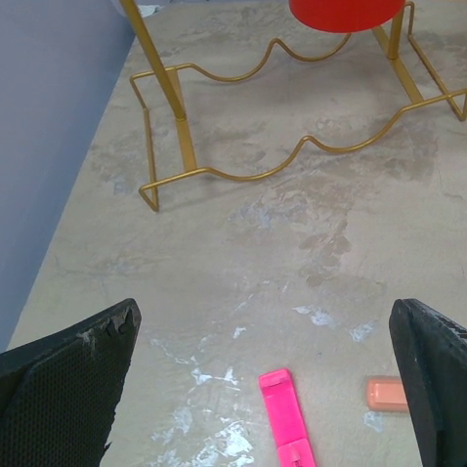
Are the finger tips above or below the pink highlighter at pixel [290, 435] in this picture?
above
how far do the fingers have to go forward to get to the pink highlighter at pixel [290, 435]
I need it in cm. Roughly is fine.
2 cm
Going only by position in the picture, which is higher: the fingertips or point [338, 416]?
the fingertips
